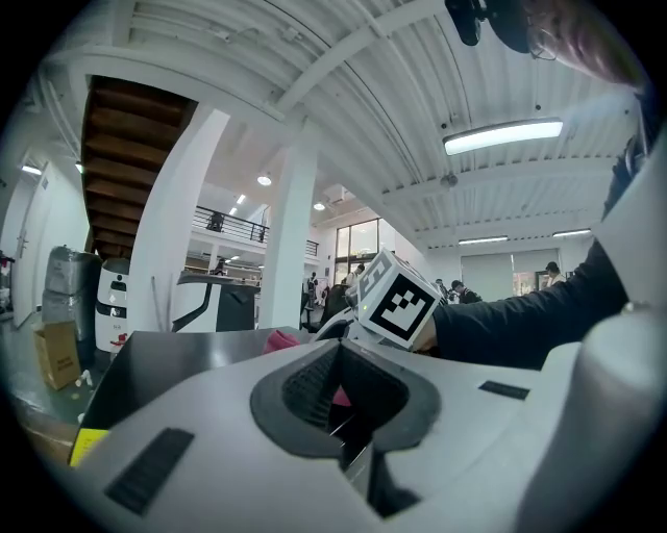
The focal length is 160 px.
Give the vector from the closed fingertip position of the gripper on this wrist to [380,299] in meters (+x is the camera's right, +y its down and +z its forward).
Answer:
(0.033, -0.019, 0.031)

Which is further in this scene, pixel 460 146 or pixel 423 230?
pixel 423 230

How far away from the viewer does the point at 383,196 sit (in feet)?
8.027

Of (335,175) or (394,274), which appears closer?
(394,274)

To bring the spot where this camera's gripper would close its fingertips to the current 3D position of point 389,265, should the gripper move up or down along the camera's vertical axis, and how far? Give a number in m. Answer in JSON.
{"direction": "up", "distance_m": 0.050}

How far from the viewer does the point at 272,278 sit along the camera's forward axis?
41.14 inches

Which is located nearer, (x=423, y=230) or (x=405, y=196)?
(x=405, y=196)

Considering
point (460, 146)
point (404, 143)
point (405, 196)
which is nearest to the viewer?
point (460, 146)

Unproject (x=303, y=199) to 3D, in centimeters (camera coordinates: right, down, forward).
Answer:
(-26.6, -51.1, 120.8)

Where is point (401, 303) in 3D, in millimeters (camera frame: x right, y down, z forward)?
(62, 39, 142)

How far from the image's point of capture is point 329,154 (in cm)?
150.7

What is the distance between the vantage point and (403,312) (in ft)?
0.468

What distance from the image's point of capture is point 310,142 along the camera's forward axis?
1.279 metres

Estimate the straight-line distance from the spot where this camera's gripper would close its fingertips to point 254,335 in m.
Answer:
0.380

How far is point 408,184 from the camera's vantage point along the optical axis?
85.19 inches

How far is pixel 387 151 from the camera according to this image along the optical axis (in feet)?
5.282

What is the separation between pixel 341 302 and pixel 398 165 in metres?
2.039

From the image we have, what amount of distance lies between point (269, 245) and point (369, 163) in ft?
5.390

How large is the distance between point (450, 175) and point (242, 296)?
7.937ft

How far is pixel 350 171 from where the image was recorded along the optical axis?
1.787 m

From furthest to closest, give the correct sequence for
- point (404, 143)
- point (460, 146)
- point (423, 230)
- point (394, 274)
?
point (423, 230)
point (404, 143)
point (460, 146)
point (394, 274)

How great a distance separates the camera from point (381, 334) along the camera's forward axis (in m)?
0.143

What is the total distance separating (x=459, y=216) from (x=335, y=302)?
301.9 cm

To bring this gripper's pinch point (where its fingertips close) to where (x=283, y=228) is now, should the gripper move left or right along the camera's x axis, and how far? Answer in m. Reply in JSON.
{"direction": "left", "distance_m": 0.380}

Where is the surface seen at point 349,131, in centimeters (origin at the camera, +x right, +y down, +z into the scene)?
(13.6, -139.8, 139.7)

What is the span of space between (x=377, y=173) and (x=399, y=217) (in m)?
1.203

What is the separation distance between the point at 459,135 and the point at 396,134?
0.662 meters
